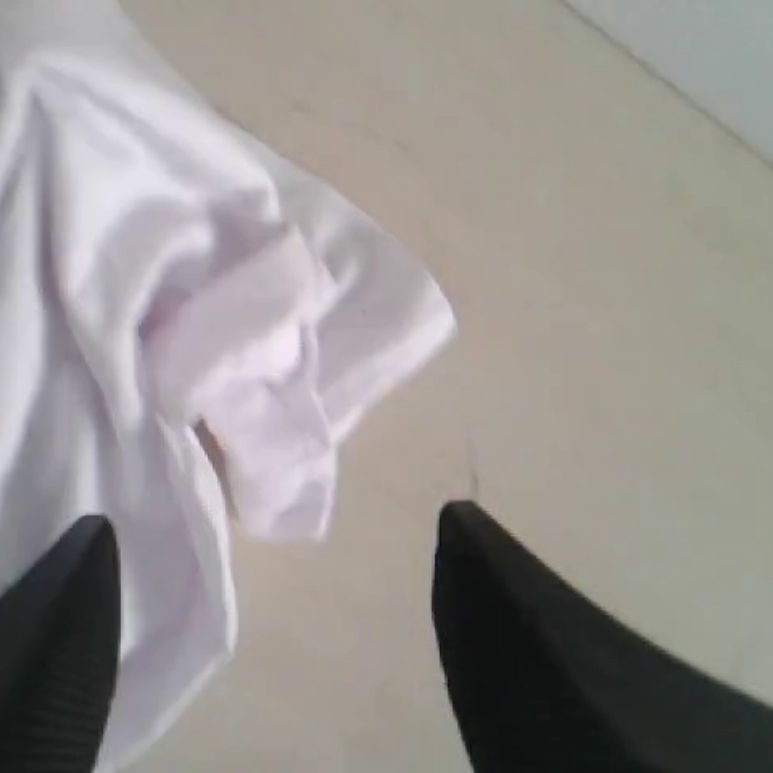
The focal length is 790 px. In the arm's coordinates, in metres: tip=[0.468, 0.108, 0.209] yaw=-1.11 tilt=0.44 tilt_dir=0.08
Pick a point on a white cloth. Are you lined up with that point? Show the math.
White cloth: at (108, 272)
Going straight down, the gripper lands at: (177, 457)
Offset right in the picture ~ -0.029 m
Offset up in the picture ~ 0.075 m
Picture right, in the arm's axes = (cos(yaw), sin(yaw)) = (cos(-1.11), sin(-1.11)) = (0.445, -0.896)
Picture up, in the arm's axes = (-sin(yaw), cos(yaw)) = (0.896, 0.445)
Move = offset right * picture right + offset up * picture up = -0.029 * (0.445, -0.896) + 0.075 * (0.896, 0.445) = (0.054, 0.059) m
Goal = tip + move = (0.468, 0.108) + (0.054, 0.059) = (0.522, 0.167) m
Length of the move = sqrt(0.054**2 + 0.059**2) = 0.080 m
Lined up (within 0.02 m)? 0.080 >= 0.02, so no
